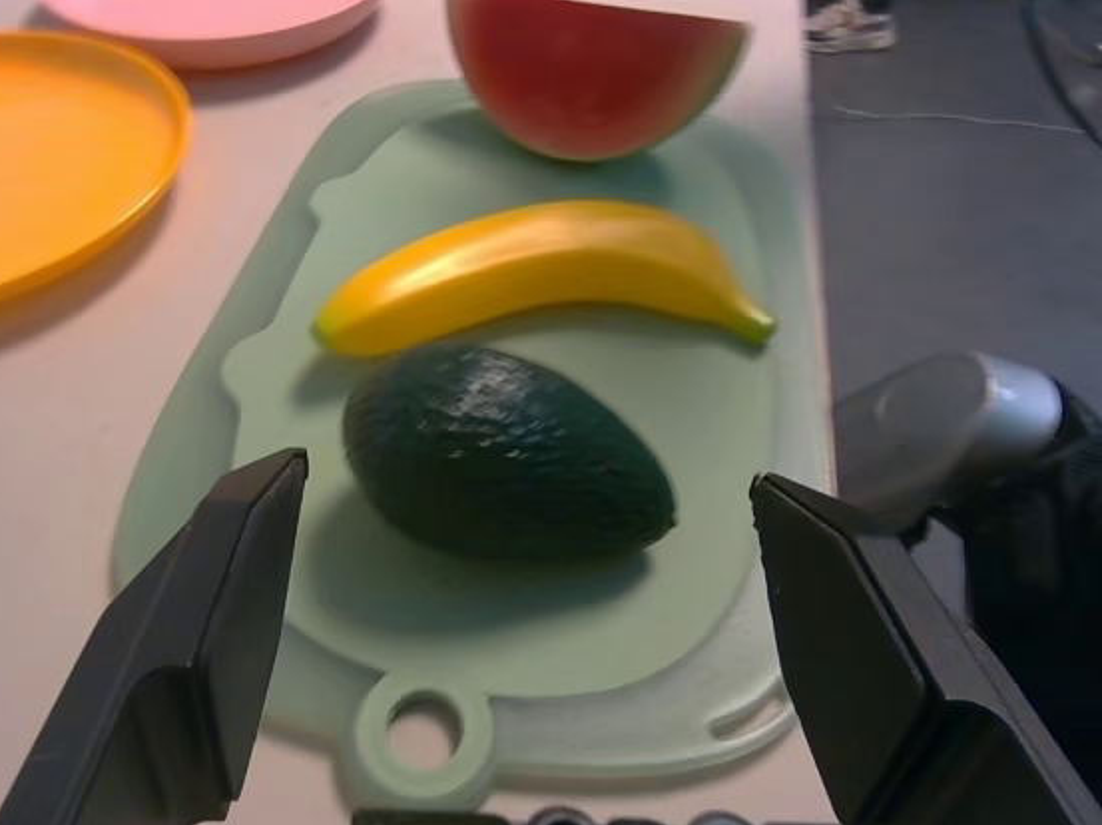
Operator: the red watermelon wedge, width
Measure in millimeters.
Robot: 59 millimeters
Operator: To grasp the avocado, what opening width is needed? Measure in millimeters.
Robot: 52 millimeters
Operator: How long is the avocado in actual size? Measure in millimeters.
Robot: 81 millimeters
Operator: What is the longest dimension of the red watermelon wedge? Measure in millimeters.
Robot: 108 millimeters
